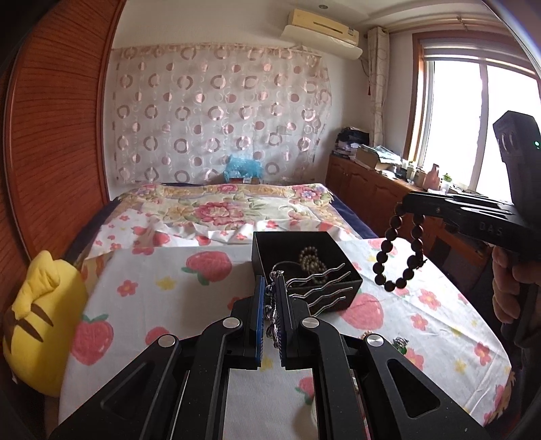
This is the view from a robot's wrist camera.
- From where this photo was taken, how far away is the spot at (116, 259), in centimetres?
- Maybe 29.9 centimetres.
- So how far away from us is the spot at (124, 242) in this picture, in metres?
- Roughly 0.679 metres from the viewpoint.
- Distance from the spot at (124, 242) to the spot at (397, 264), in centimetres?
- That's roughly 90.1 centimetres.
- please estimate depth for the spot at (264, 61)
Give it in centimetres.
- I'd estimate 155.0 centimetres.
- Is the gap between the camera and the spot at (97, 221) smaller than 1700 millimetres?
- yes
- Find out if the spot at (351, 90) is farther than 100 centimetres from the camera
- yes
